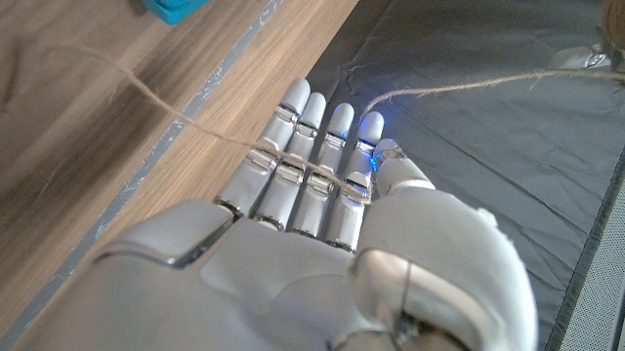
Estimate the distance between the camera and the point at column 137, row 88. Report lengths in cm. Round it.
16 cm from the camera.
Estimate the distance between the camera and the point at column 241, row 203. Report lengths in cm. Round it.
9 cm from the camera.
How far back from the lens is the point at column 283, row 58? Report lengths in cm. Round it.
36 cm, roughly.
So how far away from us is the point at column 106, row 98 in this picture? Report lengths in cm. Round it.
15 cm or so.
